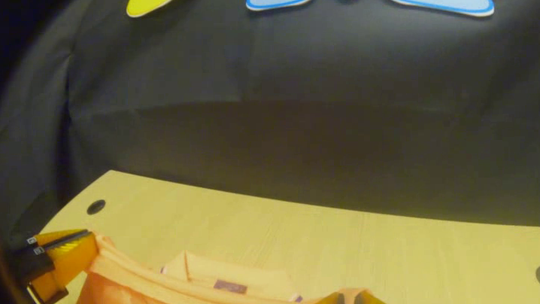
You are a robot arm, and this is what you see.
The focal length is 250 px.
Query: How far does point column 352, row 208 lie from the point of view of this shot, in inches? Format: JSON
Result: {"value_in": 13.6}
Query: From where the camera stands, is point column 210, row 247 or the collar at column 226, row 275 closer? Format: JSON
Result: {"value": "collar at column 226, row 275"}
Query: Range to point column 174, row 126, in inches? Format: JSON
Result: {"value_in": 16.5}
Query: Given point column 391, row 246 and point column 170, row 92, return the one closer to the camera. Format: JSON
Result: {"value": "point column 391, row 246"}
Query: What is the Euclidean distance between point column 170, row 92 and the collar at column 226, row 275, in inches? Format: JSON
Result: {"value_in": 13.4}
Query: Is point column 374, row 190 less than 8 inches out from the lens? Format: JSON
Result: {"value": false}
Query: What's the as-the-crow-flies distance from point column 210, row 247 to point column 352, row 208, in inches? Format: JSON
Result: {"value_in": 8.8}
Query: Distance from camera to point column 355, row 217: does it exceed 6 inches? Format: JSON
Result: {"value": true}
